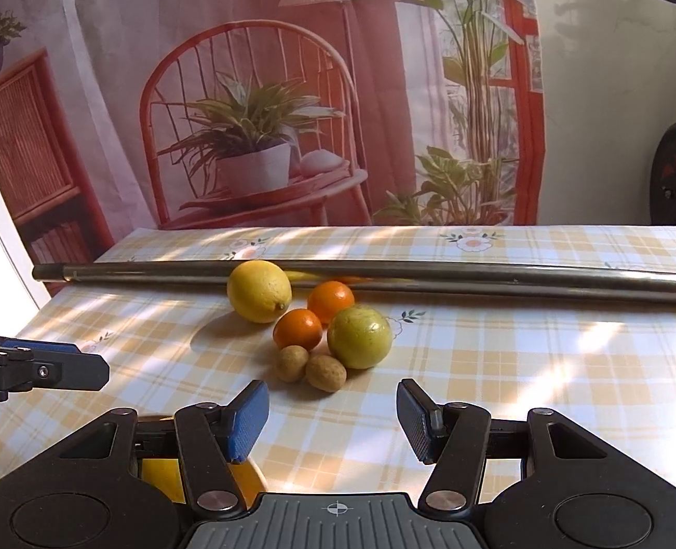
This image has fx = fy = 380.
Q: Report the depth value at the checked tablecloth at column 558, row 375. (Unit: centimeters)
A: around 24.0cm
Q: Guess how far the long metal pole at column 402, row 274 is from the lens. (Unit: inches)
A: around 13.5in
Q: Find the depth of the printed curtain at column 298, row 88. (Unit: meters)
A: around 0.663m
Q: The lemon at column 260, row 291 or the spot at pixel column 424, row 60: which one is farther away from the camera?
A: the spot at pixel column 424, row 60
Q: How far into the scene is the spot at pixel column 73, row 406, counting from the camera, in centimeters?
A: around 29.1cm
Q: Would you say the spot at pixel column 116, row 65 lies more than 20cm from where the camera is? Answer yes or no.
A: yes
